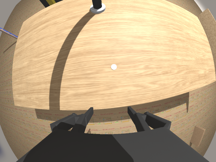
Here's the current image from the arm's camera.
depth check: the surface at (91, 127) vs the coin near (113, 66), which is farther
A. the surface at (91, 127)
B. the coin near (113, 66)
A
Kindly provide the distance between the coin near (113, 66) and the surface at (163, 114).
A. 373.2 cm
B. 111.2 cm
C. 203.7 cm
B
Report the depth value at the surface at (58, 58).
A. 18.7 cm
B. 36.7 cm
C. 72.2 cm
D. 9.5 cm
B
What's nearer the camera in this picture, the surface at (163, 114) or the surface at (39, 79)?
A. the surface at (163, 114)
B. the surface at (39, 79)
B
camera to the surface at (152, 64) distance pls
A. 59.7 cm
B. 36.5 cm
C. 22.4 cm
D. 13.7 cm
B
